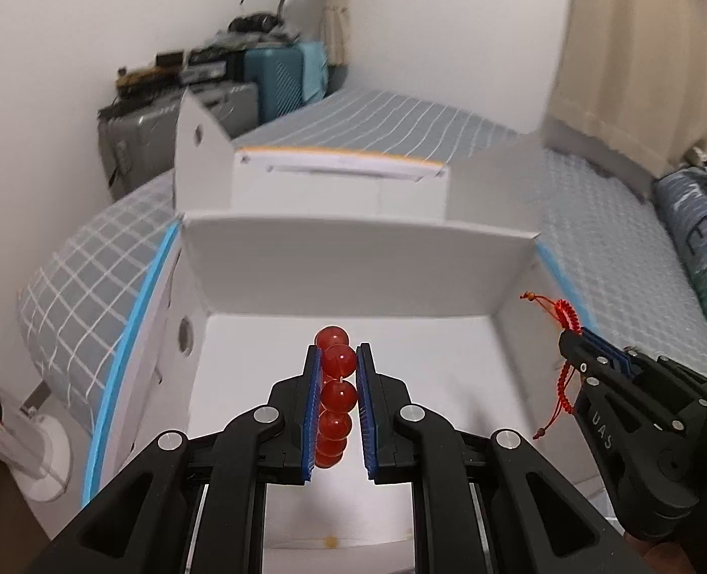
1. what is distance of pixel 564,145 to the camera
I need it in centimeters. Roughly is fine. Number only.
94
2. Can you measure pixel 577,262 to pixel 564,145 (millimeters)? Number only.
778
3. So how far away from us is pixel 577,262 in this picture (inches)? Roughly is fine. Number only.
20
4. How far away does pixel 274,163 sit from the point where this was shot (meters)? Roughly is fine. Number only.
0.43
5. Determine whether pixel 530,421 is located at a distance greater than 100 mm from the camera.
yes
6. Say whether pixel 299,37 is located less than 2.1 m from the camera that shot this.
yes
